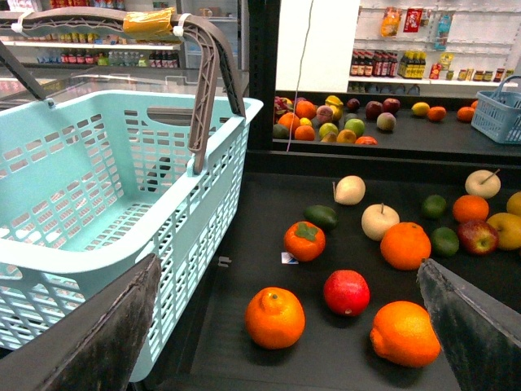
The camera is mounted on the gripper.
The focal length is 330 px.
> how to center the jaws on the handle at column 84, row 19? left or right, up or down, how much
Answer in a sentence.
Shift 163 mm left and 64 mm up.
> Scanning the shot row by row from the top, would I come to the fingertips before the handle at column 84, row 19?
No.
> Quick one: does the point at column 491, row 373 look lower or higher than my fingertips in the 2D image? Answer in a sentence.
The point at column 491, row 373 is lower in the 2D image.
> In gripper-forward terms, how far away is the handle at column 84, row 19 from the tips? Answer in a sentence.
The handle at column 84, row 19 is 246 mm ahead.
